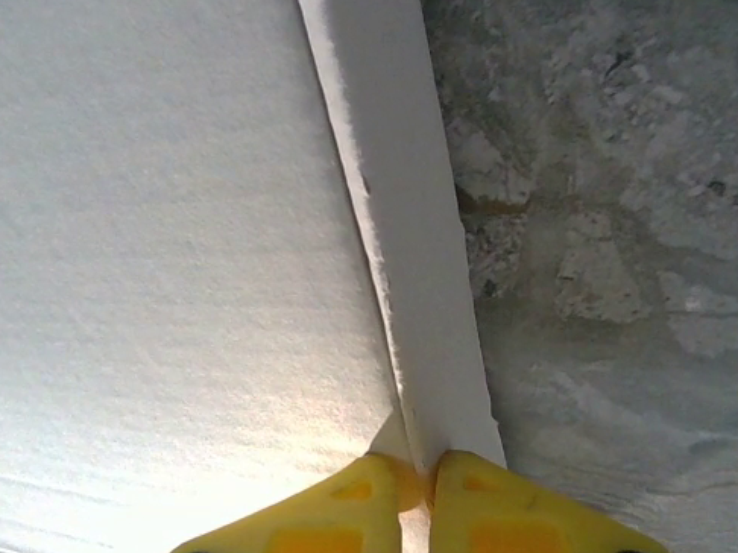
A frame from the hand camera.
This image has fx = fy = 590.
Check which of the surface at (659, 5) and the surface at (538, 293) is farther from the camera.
The surface at (538, 293)

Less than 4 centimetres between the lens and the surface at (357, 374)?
No

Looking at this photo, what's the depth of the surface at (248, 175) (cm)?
Approximately 8.0 centimetres

